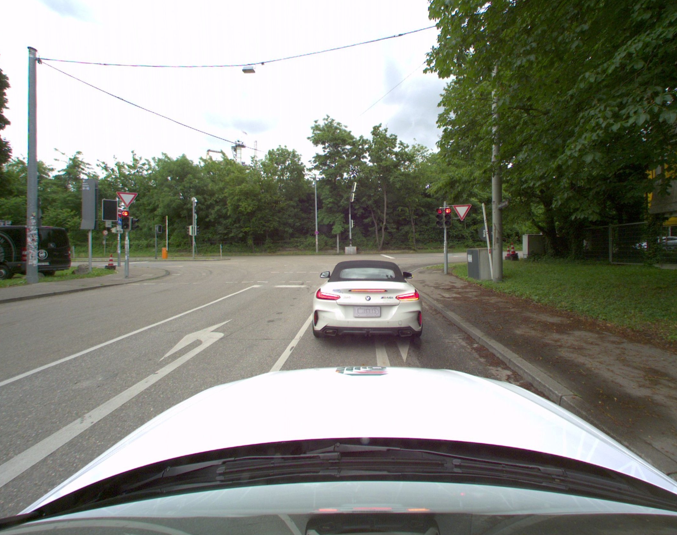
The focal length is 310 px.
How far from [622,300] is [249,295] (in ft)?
31.6

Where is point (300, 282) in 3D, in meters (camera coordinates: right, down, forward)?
(-1.55, 0.60, 13.15)

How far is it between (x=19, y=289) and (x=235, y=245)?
30906 millimetres

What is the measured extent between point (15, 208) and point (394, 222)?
49.1 m

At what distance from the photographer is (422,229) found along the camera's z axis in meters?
40.3

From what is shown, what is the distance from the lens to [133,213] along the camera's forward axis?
150 ft

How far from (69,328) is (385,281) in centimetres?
619

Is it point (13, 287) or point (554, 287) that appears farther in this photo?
point (13, 287)

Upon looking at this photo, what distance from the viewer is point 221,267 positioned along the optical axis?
22.6 meters

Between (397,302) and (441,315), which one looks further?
(441,315)

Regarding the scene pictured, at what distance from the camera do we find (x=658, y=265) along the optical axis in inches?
453

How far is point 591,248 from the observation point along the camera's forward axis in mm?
18837

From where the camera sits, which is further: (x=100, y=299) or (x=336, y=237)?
(x=336, y=237)

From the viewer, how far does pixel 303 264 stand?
23.9m

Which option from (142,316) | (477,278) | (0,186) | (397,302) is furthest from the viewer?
(0,186)

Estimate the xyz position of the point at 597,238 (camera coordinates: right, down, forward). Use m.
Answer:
(16.45, -1.80, 18.65)

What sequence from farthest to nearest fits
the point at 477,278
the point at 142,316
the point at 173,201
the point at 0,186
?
the point at 173,201, the point at 0,186, the point at 477,278, the point at 142,316

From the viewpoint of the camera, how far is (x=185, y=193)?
39.5m

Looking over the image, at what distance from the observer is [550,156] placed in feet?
17.2

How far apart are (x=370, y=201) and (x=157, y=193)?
2807cm

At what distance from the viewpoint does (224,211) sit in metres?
39.4

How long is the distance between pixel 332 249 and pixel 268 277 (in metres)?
26.0

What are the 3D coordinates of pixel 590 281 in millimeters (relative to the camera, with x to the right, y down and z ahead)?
(7542, 415, 8889)
